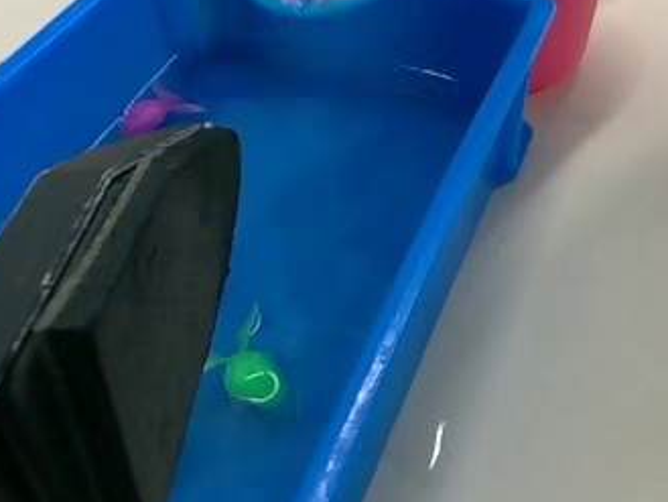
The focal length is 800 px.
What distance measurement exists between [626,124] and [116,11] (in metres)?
0.25

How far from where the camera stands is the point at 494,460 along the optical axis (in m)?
0.28

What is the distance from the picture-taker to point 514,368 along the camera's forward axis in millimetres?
307

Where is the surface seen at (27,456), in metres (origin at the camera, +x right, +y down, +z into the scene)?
(-0.022, 0.015, 0.064)

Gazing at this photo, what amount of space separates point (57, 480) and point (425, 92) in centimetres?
32.8

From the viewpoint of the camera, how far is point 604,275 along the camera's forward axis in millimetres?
332

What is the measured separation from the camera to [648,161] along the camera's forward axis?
37.4 centimetres

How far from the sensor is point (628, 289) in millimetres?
326

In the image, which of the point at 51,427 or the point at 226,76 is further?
the point at 226,76

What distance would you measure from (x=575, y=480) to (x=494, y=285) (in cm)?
8.9

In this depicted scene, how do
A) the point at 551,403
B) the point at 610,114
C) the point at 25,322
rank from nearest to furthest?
the point at 25,322
the point at 551,403
the point at 610,114

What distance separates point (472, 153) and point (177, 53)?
0.608 feet

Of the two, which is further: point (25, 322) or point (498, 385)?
point (498, 385)

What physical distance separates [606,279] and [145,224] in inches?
11.50

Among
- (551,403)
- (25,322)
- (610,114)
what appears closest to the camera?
(25,322)

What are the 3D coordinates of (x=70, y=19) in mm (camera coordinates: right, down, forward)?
(-108, -96, 343)

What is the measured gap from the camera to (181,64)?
40.5cm

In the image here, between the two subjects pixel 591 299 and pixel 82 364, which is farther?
pixel 591 299

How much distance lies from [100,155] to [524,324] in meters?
0.26

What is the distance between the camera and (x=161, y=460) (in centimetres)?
7.6

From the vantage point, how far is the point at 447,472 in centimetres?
28.3

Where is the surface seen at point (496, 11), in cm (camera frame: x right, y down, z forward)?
(7.0, -10.4, 33.5)

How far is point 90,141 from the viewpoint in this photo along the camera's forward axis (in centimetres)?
35.8
